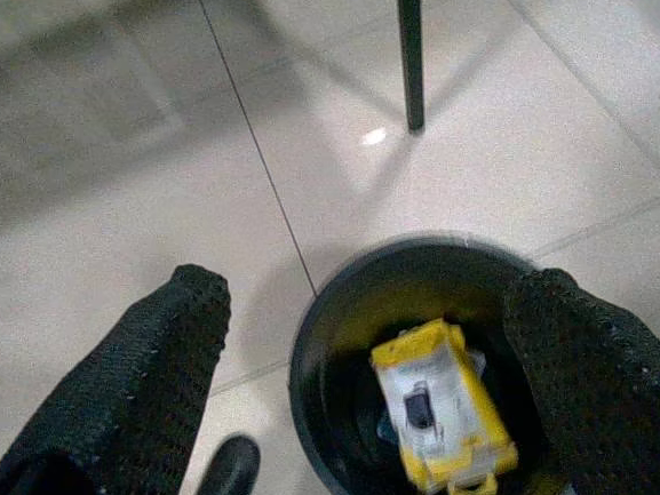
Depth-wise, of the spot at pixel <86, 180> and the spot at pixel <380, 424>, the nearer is the spot at pixel <380, 424>.
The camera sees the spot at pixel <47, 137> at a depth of 36 inches.
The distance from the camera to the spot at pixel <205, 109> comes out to 33 inches.
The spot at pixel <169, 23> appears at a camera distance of 38 inches.
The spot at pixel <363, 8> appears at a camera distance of 34 inches.
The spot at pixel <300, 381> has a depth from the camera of 15 inches.
